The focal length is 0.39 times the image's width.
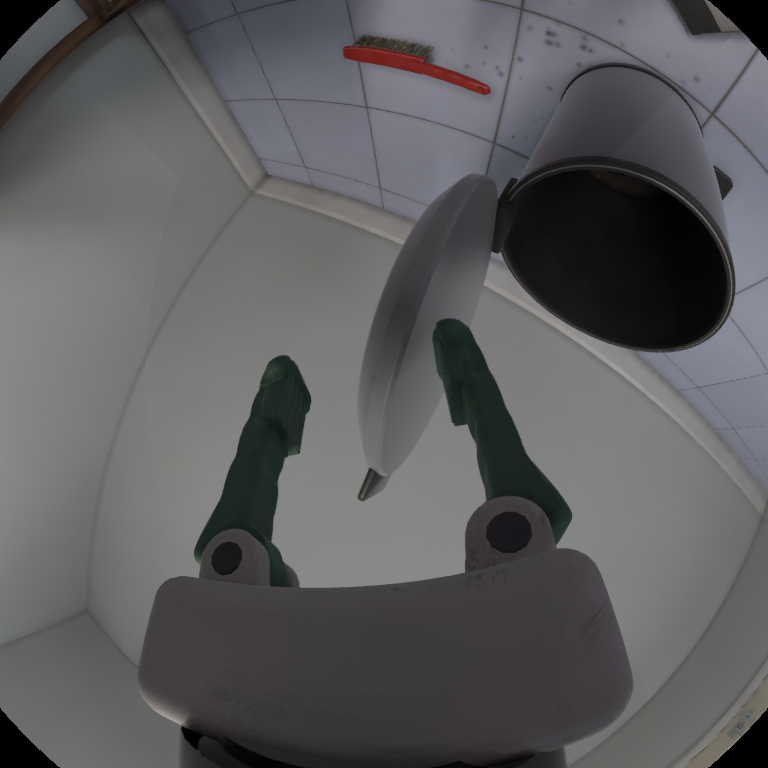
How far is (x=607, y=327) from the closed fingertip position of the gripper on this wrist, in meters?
0.342

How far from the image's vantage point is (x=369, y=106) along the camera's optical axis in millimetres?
482

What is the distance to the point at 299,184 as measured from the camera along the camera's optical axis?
36.85 inches

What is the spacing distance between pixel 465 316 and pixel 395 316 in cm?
16.5

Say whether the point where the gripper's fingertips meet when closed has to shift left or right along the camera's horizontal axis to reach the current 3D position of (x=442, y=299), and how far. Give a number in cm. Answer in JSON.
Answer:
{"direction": "right", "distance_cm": 3.8}

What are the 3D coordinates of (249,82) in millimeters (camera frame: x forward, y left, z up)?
(474, 370, 830)

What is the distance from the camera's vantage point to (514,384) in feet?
2.577

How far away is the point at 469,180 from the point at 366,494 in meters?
0.204

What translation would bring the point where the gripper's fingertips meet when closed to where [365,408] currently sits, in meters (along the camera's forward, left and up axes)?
(0.014, 0.002, -0.020)

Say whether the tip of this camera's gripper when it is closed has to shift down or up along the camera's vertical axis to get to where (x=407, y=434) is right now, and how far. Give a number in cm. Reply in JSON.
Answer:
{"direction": "down", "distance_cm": 4.5}

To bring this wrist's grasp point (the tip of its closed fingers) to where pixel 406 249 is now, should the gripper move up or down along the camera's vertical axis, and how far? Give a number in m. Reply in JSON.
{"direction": "up", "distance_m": 0.056}

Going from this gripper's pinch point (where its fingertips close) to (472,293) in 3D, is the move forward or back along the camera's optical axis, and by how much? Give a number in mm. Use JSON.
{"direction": "forward", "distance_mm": 123}

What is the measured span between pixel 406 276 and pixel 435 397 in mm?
184

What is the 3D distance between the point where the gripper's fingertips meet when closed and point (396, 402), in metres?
0.026

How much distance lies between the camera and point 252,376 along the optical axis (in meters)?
0.861

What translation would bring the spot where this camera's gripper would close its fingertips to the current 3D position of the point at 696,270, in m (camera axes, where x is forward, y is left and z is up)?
(0.064, -0.374, 0.125)

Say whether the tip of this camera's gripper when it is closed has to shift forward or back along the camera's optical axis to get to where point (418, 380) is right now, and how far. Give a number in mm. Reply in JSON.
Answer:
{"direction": "forward", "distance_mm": 44}

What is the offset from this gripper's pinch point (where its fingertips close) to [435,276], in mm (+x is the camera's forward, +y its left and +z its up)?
(-10, -30, 39)

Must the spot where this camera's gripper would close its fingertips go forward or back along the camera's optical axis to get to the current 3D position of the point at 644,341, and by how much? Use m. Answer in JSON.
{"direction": "forward", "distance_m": 0.127}

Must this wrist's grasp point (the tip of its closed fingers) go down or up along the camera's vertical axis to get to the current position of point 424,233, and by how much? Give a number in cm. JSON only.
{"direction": "up", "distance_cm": 5.9}
